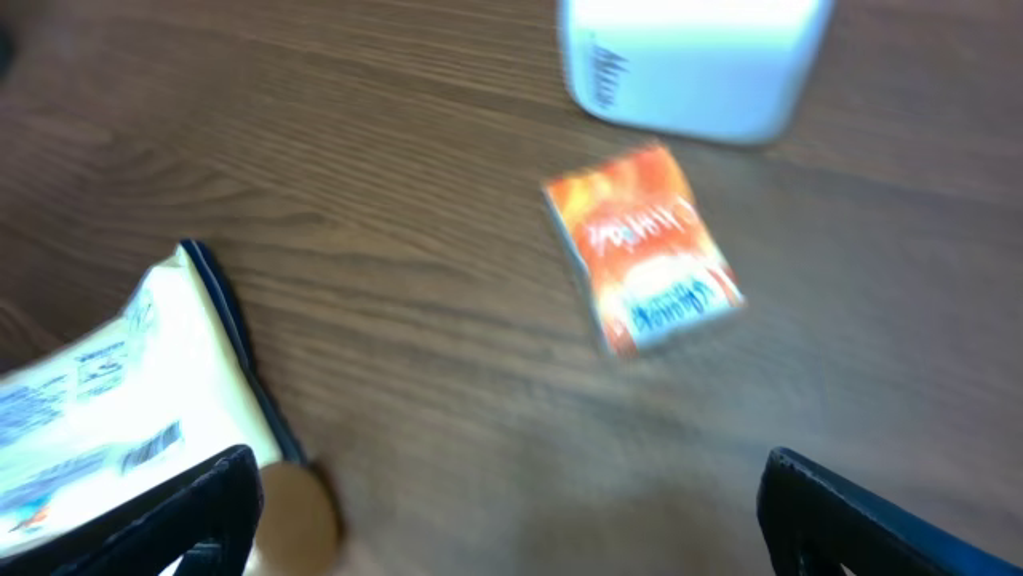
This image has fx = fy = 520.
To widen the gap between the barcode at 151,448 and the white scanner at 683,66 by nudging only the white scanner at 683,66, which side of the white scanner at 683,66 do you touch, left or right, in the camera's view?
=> left
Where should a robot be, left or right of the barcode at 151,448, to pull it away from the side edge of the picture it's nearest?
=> right
